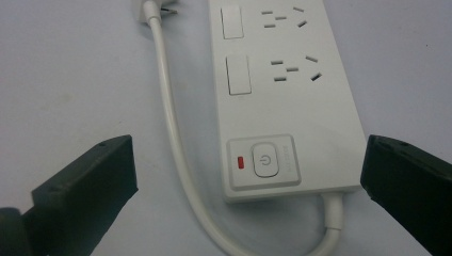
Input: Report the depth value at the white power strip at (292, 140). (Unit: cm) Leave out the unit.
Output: 13.3
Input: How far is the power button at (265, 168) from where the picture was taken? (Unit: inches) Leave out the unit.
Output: 5.0
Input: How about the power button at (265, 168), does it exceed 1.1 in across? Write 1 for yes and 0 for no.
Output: 0
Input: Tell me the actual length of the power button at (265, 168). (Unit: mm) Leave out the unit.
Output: 18
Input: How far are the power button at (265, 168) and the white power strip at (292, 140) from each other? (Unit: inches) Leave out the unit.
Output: 0.9
